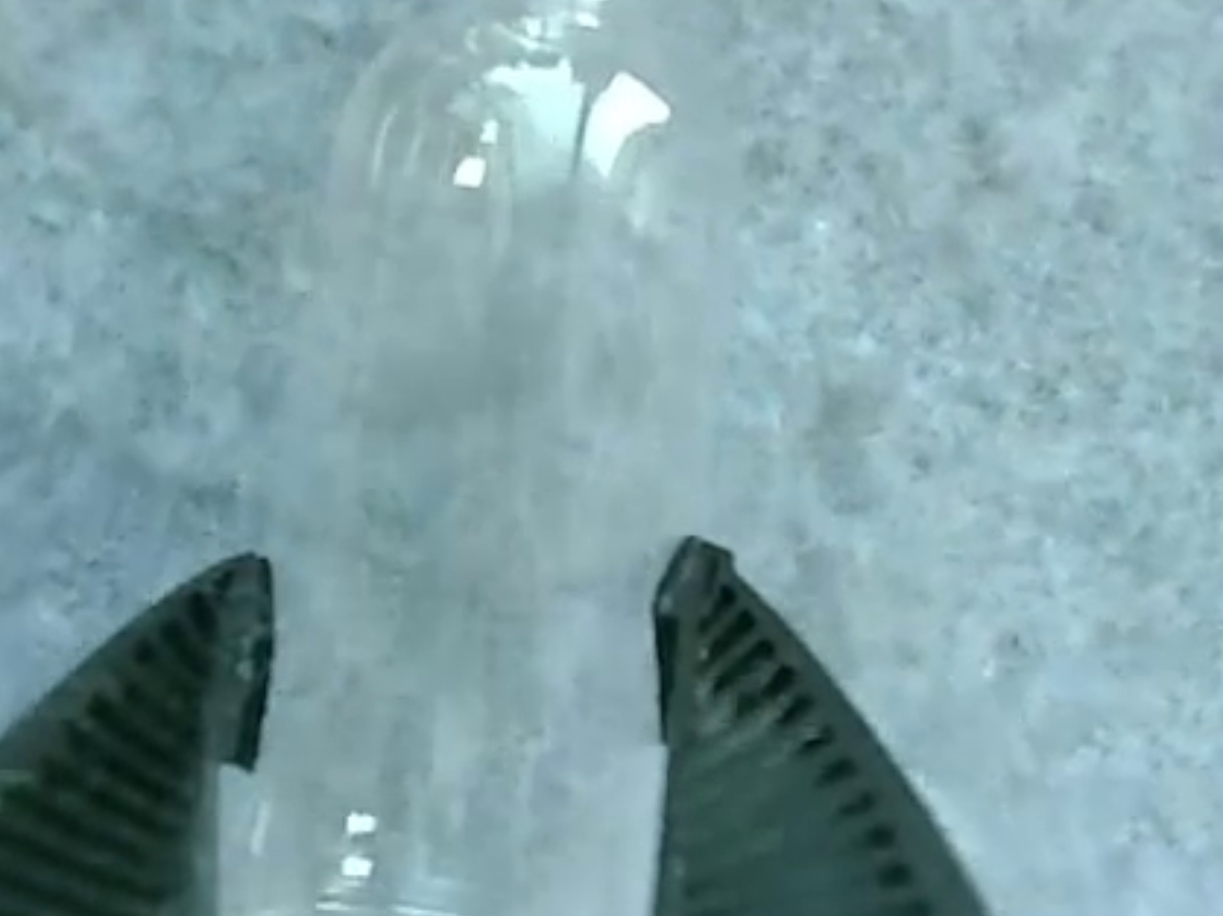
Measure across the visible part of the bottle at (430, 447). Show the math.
Physical size ~ 5.1 cm
Opposite edges: (276, 430), (706, 478)
Size in the image = sqrt((706 - 276)**2 + (478 - 430)**2) = 433 px
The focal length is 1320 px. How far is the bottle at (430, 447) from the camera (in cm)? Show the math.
Depth = focal length * physical size / size in the image = 1320 * 5.1 / 433 = 15.5 cm
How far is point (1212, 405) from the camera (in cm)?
18.1
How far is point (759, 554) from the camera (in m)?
0.159
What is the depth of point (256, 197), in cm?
14.9
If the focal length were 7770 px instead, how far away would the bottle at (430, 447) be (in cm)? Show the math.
Depth = focal length * physical size / size in the image = 7770 * 5.1 / 433 = 91.5 cm
